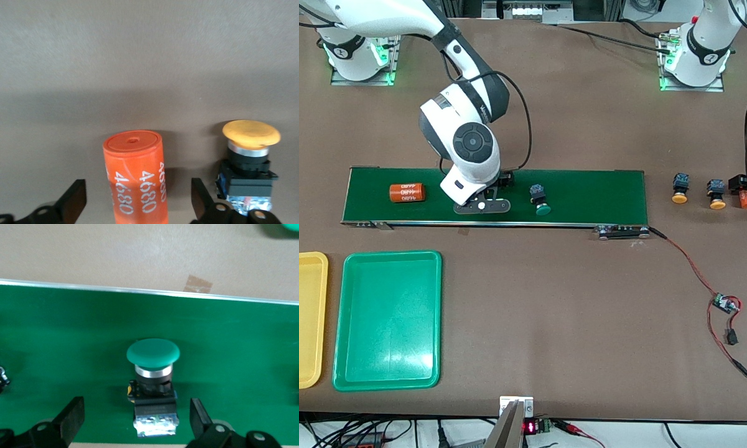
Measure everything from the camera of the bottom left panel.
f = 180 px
Please compute the straight-line distance between the green-capped button seen at <152, 388> and point <236, 380>. Use millimetres. Around 81 mm.
Point <172, 272> and point <76, 381>: which one is nearer to the camera? Point <76, 381>.
Quick one: depth of point <236, 380> (millimetres)? Around 164 mm.
Any idea how far point <141, 316> is from point <76, 381> (millimetres)? Around 80 mm.
